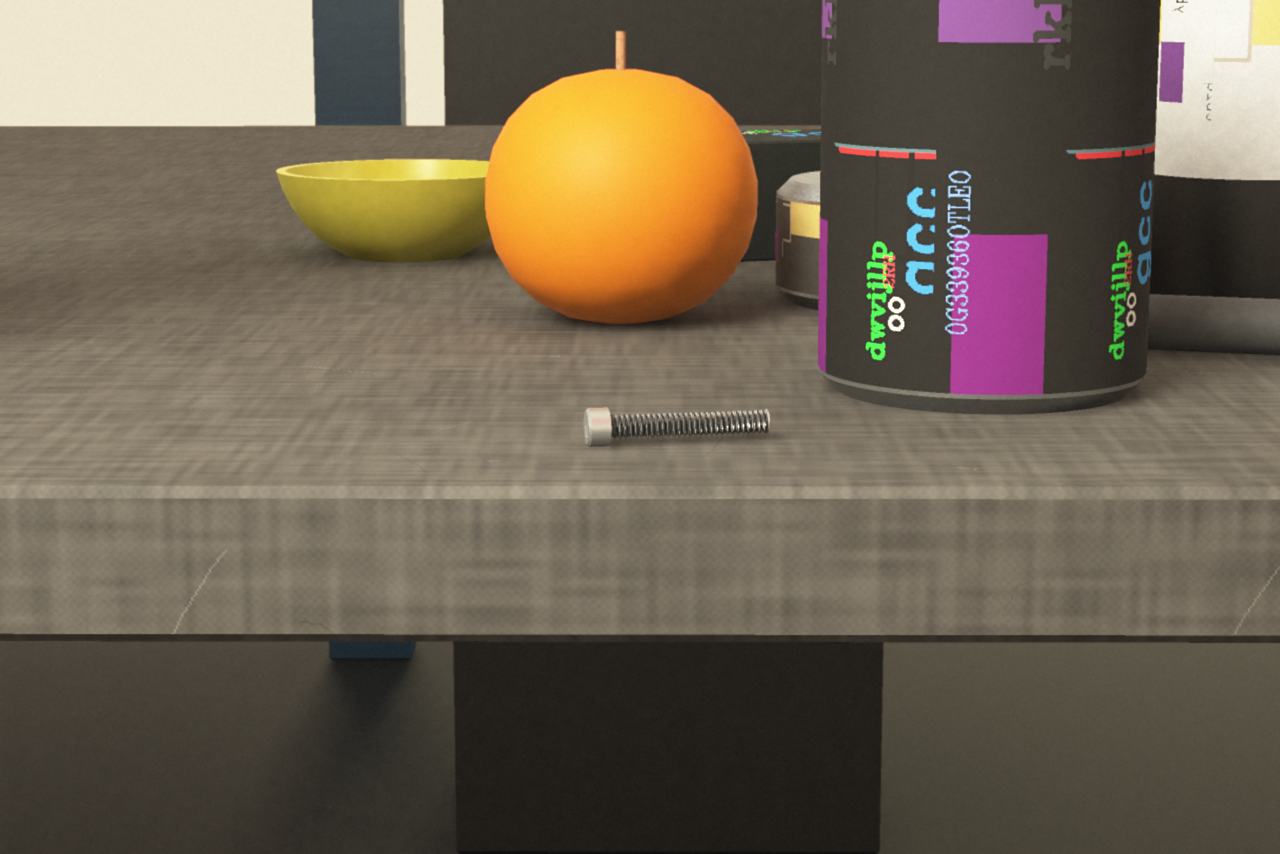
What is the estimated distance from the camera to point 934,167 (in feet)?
1.67

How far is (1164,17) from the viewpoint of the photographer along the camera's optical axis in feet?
2.09

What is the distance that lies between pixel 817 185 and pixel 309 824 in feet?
6.51

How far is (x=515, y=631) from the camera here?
0.45 m

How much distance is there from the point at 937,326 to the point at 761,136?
299 millimetres

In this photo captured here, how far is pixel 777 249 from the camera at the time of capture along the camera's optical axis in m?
0.69

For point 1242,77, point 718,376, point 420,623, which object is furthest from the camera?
point 1242,77

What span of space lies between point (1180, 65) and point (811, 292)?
11.7 centimetres

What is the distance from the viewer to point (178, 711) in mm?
2938

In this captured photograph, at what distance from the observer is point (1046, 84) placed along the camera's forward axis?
0.50 meters

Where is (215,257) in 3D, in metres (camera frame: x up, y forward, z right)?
(0.056, 0.801, -0.141)

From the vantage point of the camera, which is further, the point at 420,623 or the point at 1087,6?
the point at 1087,6

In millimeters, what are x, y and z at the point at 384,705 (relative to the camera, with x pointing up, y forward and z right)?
(-342, 2961, -314)

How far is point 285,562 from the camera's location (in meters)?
0.45

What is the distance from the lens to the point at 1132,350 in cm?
52.7

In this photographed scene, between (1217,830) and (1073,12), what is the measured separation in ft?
7.07

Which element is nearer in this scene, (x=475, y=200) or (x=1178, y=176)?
(x=1178, y=176)

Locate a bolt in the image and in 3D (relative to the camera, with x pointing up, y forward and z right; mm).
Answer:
[670, 424], at (0, 484, 6)
